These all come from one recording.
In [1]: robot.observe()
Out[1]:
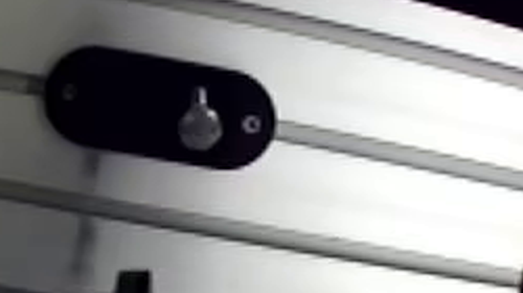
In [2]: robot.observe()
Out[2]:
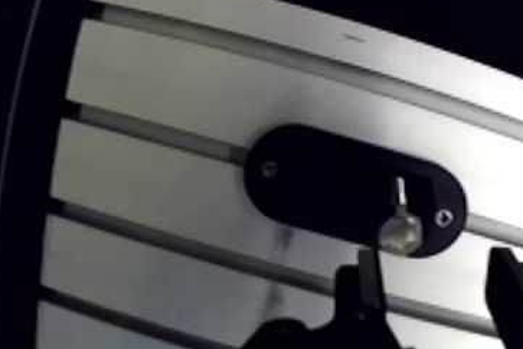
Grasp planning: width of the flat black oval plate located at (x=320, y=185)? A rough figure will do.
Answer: 2 inches.
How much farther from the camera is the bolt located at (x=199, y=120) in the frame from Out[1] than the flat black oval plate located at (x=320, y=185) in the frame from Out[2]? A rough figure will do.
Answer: 3 inches.
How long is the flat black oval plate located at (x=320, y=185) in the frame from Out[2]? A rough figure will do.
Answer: 4 inches.
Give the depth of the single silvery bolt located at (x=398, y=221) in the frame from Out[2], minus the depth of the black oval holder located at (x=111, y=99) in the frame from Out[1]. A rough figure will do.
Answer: -6 inches.
